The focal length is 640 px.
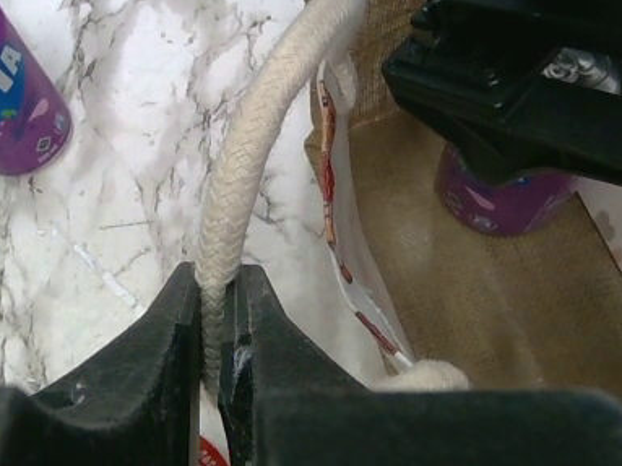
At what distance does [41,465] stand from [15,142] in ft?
1.147

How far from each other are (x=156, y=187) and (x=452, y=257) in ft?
0.563

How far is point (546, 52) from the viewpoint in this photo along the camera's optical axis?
19.0cm

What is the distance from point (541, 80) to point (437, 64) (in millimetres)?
32

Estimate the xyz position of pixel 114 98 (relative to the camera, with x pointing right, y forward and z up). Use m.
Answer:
(-0.126, 0.397, 0.086)

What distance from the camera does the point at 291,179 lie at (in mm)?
369

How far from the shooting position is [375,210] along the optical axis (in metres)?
0.359

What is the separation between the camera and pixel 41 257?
14.09 inches

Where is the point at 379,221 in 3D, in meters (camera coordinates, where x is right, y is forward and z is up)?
(0.037, 0.356, 0.007)

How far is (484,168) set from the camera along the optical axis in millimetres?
256

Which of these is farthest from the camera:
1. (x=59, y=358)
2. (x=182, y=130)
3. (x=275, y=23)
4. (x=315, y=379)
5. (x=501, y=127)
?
(x=275, y=23)

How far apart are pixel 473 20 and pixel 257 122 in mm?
106

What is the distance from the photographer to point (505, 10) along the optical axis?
0.184 meters

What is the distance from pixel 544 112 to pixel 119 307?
0.245 meters

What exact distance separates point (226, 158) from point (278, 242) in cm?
23.3

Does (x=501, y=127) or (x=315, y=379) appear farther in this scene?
(x=501, y=127)

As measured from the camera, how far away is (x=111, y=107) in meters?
0.394

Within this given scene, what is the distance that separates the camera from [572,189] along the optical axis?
11.53 inches

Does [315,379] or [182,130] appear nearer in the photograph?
[315,379]

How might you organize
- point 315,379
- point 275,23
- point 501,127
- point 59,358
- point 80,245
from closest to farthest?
point 315,379, point 501,127, point 59,358, point 80,245, point 275,23

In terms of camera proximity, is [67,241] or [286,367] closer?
[286,367]

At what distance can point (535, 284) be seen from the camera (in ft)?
1.117

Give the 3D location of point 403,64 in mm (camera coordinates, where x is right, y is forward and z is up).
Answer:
(31, 216, 57)
